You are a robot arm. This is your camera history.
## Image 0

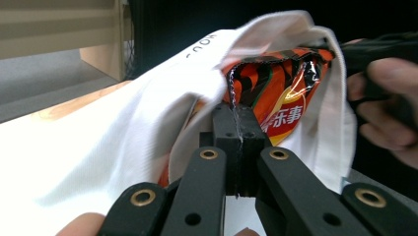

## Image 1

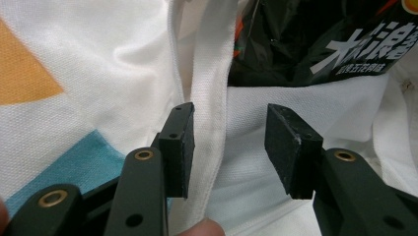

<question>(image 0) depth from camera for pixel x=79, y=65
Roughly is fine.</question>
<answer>About 1.9 m.</answer>
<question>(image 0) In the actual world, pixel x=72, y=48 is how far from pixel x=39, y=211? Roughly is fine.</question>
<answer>About 1.5 m.</answer>
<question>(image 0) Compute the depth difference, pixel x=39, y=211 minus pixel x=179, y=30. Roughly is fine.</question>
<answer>About -1.0 m.</answer>
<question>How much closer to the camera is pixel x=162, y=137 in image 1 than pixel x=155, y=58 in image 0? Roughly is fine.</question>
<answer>1.3 m.</answer>
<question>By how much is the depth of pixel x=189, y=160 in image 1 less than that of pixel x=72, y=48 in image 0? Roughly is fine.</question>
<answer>1.3 m.</answer>
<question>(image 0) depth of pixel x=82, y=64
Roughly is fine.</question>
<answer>About 1.9 m.</answer>
